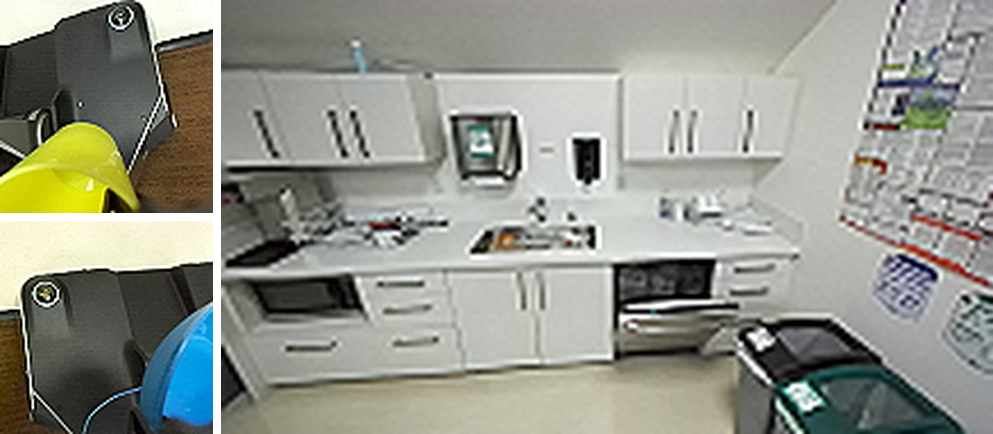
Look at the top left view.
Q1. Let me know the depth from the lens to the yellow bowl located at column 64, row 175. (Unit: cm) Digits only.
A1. 15.7

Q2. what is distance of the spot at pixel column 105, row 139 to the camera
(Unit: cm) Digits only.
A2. 16.6

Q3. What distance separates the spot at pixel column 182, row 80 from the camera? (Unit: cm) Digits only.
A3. 68.9

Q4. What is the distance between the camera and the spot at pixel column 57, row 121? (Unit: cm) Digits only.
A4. 43.0

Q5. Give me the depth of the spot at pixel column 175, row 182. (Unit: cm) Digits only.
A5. 66.7

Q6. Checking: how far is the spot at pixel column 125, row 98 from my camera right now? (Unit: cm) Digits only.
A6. 43.4

